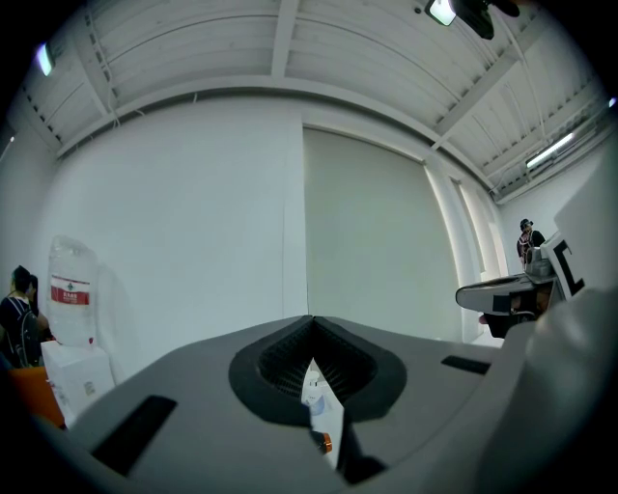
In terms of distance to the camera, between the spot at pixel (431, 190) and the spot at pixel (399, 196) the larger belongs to the spot at pixel (431, 190).
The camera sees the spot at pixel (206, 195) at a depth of 21.8 in.
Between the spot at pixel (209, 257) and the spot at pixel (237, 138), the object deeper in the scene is the spot at pixel (237, 138).
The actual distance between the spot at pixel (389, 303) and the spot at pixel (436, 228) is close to 36.3 in.
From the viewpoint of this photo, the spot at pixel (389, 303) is 30.5 in away.
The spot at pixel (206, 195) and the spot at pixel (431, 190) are 76.3 in apart.
